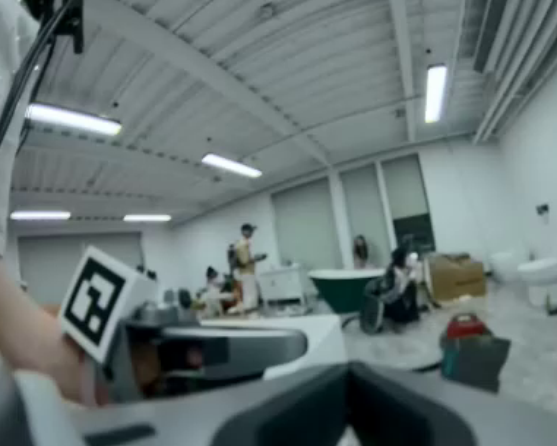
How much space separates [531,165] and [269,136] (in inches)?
153.66

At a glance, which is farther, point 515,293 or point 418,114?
point 418,114

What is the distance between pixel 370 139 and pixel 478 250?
112.66 inches

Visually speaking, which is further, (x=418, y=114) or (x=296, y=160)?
(x=296, y=160)

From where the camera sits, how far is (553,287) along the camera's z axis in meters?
0.985

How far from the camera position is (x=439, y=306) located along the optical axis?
2061 mm

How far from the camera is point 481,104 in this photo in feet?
7.600

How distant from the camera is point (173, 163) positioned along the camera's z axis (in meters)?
3.710

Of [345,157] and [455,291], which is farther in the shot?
[345,157]

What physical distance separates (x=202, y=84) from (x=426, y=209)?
12.822ft

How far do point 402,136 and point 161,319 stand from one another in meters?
4.492

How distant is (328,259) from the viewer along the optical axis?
14.785 ft

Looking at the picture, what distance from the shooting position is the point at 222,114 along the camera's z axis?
9.410 ft

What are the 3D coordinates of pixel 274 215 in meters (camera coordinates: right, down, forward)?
(-0.106, -0.173, 5.322)

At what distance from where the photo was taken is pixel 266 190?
5.306 metres

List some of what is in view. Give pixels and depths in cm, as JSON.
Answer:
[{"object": "vacuum cleaner", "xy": [472, 348], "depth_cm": 66.4}]

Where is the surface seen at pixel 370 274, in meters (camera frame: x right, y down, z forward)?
(1.275, 0.714, 2.838)

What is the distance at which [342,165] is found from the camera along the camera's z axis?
14.433 ft
